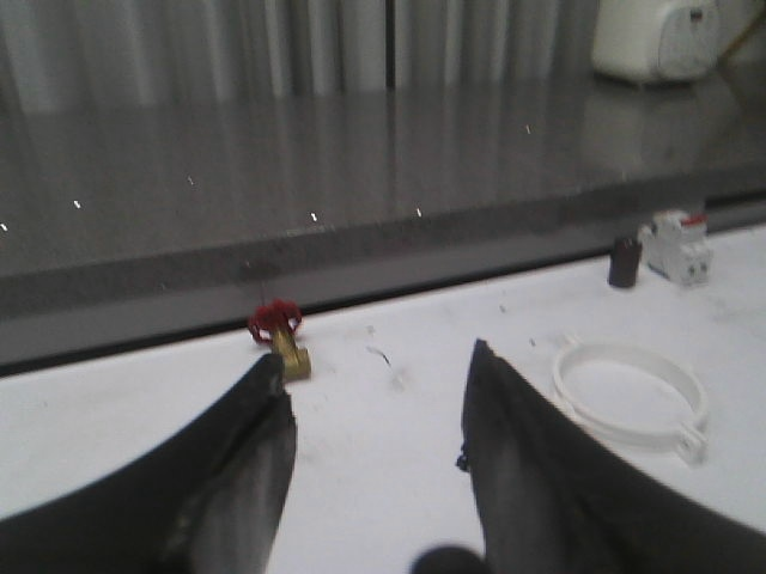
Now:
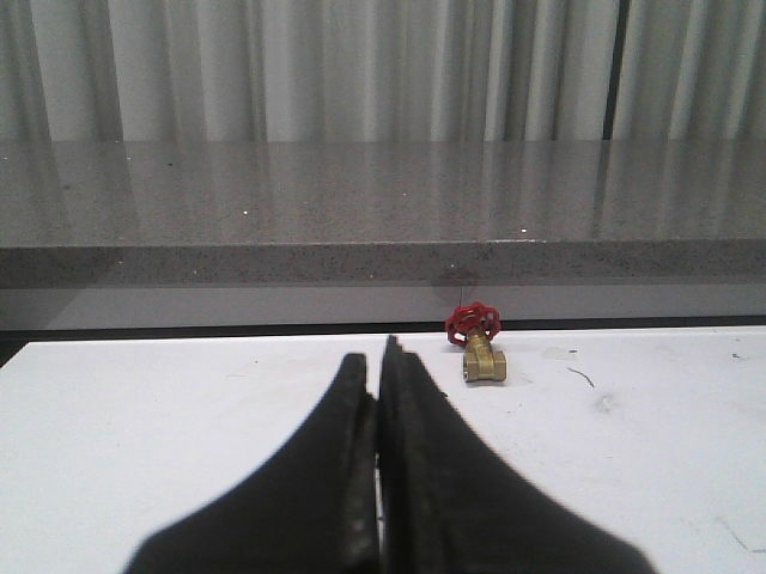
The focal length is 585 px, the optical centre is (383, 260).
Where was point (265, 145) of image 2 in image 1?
[22, 119]
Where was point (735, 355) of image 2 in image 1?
[503, 309]
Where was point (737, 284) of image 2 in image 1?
[502, 241]
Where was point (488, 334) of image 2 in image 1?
[292, 327]
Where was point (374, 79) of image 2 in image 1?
[141, 36]
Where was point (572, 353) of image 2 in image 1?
[370, 332]
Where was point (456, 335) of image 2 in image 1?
[261, 333]
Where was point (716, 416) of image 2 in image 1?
hidden
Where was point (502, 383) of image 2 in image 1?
[308, 378]
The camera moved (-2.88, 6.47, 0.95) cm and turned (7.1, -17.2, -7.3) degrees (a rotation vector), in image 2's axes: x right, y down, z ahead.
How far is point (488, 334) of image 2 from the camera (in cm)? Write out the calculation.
Same point in image 1: (292, 327)
Lens distortion: small
With the camera's turn undone = (292, 327) rotated by (-7.1, 17.2, 7.3) degrees = (456, 401)
Disparity in y = 401 - 334 = 67 px
Pixels from centre = 401 - 260 = 141 px
Depth = (focal length × move down - pixels from centre × move ahead) / disparity = (585 × 6.47 - 141 × 0.95) / 67 = (3784.95 - 133.95) / 67 = 3651 / 67 = 54.5 cm
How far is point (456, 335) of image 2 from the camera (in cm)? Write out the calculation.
Same point in image 1: (261, 333)
Lens distortion: small
With the camera's turn undone = (261, 333) rotated by (-7.1, 17.2, 7.3) degrees = (425, 401)
Disparity in y = 401 - 335 = 66 px
Pixels from centre = 401 - 260 = 141 px
Depth = (focal length × move down - pixels from centre × move ahead) / disparity = (585 × 6.47 - 141 × 0.95) / 66 = (3784.95 - 133.95) / 66 = 3651 / 66 = 55.3 cm
